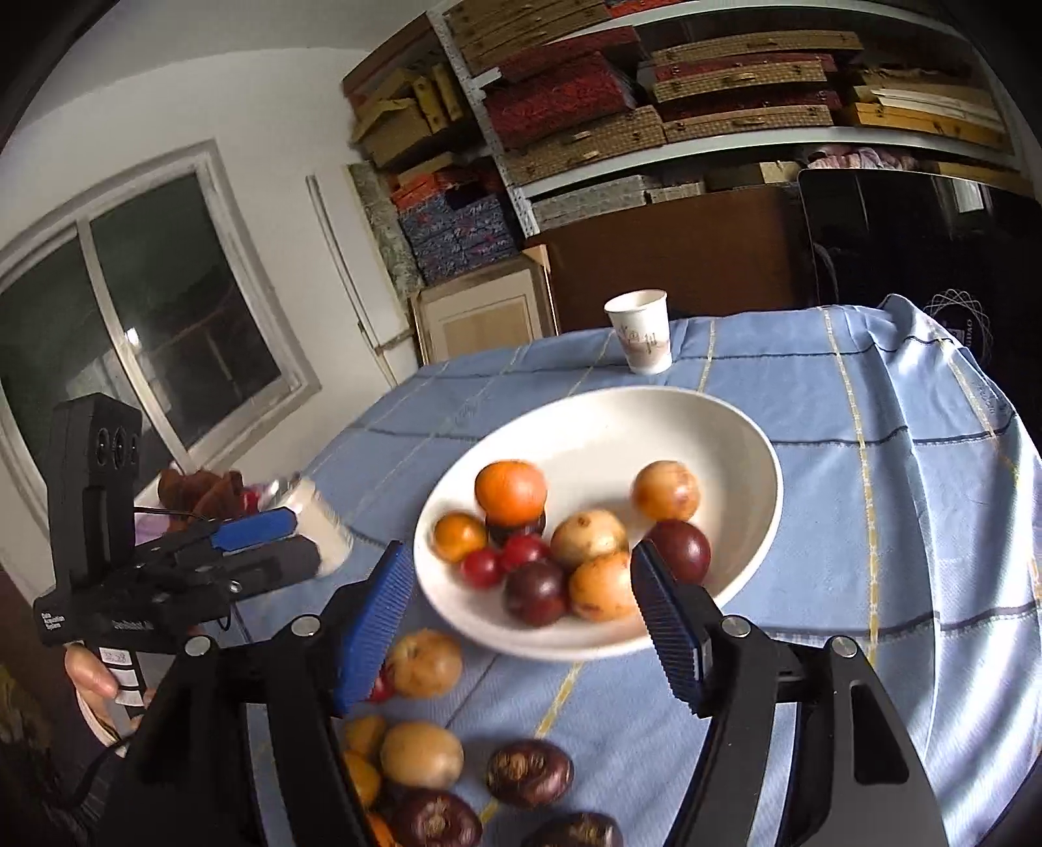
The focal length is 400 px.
Width-wise, the tan-orange round fruit near (508, 489) comes in at 0.04 m.
Between the white bowl and the tan-orange round fruit near (508, 489), the nearer to the camera turns out to be the tan-orange round fruit.
Of the paper cup near (638, 316) and the red tomato near (479, 569), the one in front from the camera's view is the red tomato.
A string stretched from the paper cup near (638, 316) to the tan-orange round fruit near (508, 489) would measure 0.26 m.
